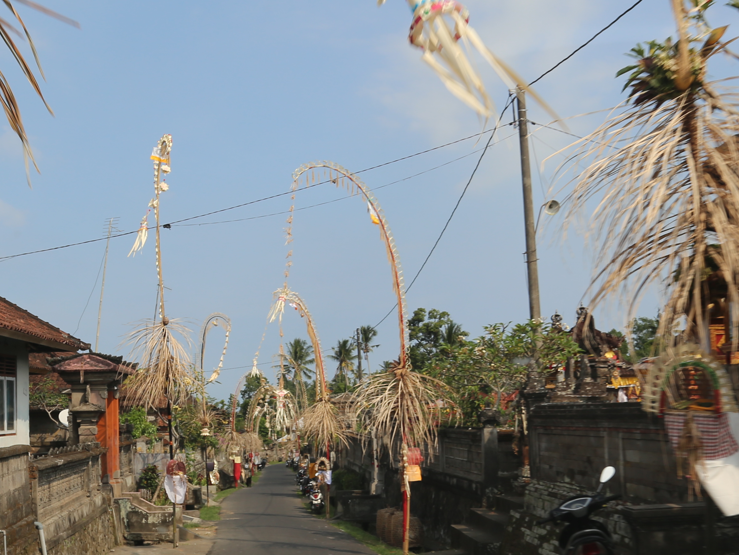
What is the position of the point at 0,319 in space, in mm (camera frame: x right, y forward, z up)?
(-6078, 15045, -698)

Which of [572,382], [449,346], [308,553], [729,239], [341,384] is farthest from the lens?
[341,384]

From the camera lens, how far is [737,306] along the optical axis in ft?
17.2

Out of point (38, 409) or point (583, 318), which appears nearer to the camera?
point (583, 318)

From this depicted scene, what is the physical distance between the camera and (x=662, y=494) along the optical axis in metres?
9.76

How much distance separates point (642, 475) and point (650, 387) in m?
5.17

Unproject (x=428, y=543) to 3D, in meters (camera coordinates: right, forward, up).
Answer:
(1.23, 20.10, -5.70)

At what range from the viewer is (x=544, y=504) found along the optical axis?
40.6ft

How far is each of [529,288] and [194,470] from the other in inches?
827

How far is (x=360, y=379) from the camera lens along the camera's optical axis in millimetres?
27004

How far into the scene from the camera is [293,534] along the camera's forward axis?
21.0 metres

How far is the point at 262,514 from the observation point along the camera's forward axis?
28.4 metres

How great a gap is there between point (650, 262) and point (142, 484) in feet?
79.1

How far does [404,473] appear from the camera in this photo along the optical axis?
17432mm

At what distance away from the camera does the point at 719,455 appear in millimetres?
5128

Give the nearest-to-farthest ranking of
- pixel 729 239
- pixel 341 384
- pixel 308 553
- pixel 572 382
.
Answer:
pixel 729 239
pixel 308 553
pixel 572 382
pixel 341 384

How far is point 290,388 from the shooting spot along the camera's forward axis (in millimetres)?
57000

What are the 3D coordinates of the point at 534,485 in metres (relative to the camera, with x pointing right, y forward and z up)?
(2.32, 13.41, -2.96)

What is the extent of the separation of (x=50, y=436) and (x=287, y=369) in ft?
28.7

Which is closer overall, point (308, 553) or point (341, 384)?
point (308, 553)

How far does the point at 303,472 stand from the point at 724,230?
3641 centimetres

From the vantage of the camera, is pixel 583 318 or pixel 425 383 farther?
pixel 425 383

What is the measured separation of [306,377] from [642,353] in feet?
211
